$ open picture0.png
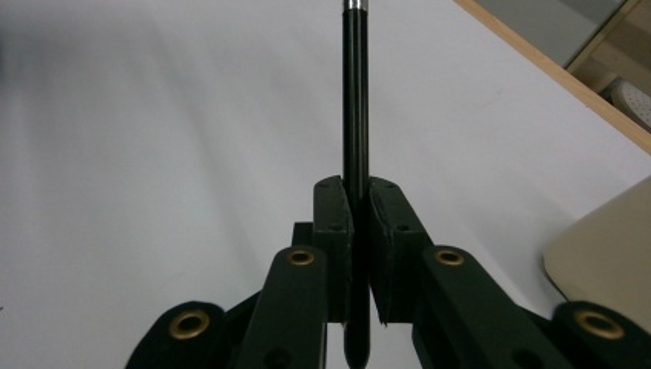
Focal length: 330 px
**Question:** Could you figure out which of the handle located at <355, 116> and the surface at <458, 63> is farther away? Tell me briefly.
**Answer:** I think the surface at <458, 63>.

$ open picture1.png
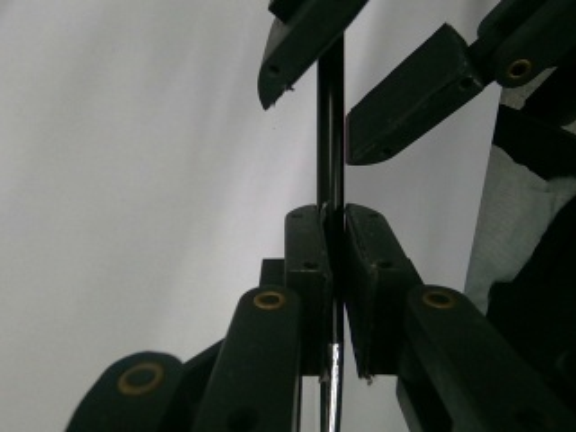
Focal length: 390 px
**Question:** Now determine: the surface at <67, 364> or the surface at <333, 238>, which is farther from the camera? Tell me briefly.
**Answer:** The surface at <67, 364>, by depth.

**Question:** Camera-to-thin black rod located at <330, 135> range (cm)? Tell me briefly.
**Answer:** Depth: 9.2 centimetres.

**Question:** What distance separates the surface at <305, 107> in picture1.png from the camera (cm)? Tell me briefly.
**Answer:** The surface at <305, 107> in picture1.png sits about 20.0 centimetres away.

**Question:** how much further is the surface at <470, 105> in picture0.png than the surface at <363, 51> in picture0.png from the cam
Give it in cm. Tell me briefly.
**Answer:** My estimate is 23.5 centimetres.

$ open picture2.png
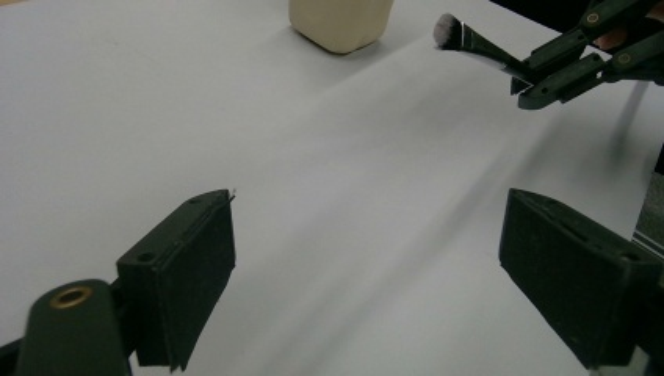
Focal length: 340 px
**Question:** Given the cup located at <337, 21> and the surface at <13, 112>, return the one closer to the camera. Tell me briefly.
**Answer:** The surface at <13, 112> is closest.

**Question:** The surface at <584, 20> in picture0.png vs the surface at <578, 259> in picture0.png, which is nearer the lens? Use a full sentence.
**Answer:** It looks like the surface at <578, 259> in picture0.png is nearer.

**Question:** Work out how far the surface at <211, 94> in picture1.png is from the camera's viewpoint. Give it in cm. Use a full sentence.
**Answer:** The camera is 19.4 centimetres from the surface at <211, 94> in picture1.png.

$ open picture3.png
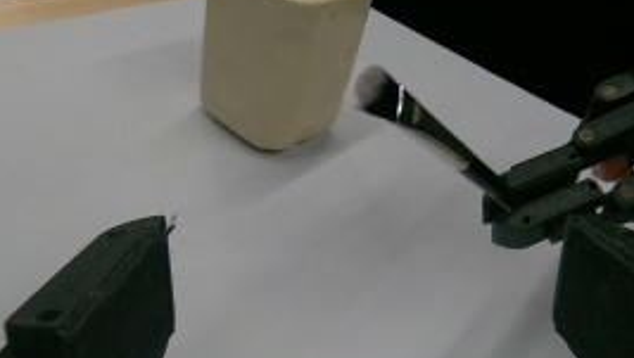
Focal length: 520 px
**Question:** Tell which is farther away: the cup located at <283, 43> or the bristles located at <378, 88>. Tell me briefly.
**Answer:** The more distant is the cup.

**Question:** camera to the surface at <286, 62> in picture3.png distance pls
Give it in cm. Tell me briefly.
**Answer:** Somewhere near 30.0 centimetres.

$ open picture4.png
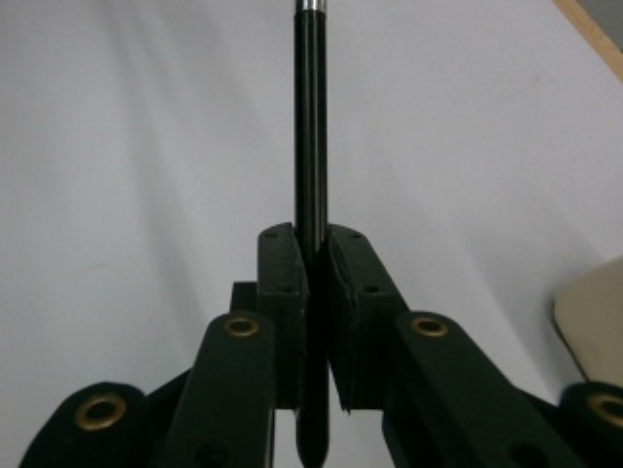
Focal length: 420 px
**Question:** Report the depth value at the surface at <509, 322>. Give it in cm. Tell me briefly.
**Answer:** It's 22.1 centimetres away.

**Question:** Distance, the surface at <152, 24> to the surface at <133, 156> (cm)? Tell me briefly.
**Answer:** My estimate is 9.1 centimetres.

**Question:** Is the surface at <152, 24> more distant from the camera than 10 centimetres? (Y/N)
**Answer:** Y

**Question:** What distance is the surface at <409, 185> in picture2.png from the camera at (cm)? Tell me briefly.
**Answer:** About 24.1 centimetres from the camera.

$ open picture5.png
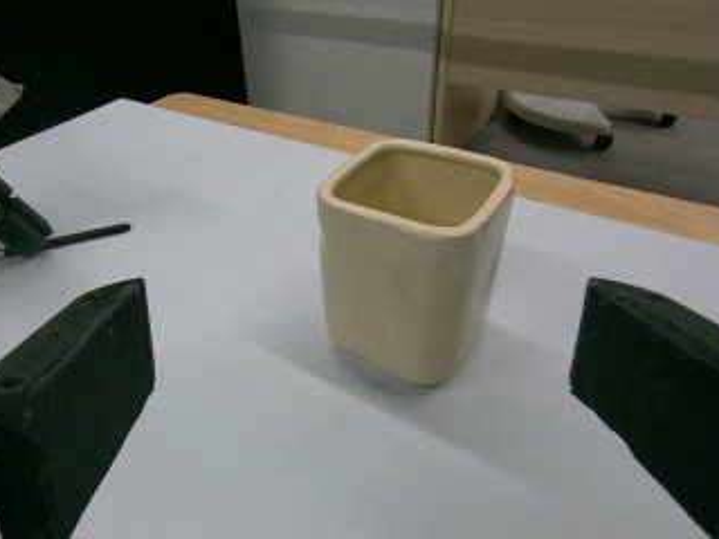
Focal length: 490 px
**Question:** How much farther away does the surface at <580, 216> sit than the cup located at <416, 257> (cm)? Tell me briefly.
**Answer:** Roughly 19.2 centimetres farther from the camera.

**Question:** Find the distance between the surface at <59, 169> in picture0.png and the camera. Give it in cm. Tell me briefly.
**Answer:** Depth: 19.0 centimetres.

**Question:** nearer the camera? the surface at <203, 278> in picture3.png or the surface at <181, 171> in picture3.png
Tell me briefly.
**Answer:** Pretty sure it's the surface at <203, 278> in picture3.png.

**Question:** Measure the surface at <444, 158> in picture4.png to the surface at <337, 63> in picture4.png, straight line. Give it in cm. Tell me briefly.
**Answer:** Roughly 8.8 centimetres in a straight line.

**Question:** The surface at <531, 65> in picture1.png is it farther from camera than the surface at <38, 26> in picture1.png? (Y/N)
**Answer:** N

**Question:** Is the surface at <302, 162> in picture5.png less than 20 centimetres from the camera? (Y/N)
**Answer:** N

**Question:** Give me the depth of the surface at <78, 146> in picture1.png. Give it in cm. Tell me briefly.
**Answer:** Maybe 18.0 centimetres.

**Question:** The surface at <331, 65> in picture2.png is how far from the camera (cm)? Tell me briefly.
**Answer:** It's about 31.8 centimetres away.

